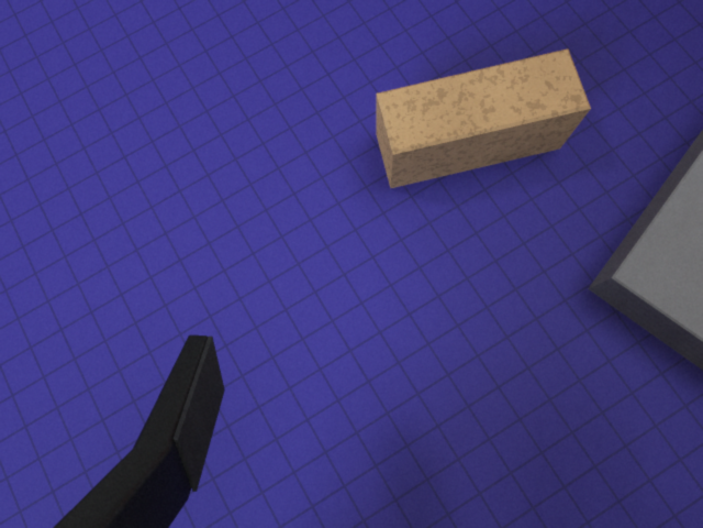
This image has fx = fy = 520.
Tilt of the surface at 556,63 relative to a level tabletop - 0°
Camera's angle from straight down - 14°
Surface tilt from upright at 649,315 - 0°
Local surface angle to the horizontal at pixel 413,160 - 90°
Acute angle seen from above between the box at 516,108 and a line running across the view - 13°
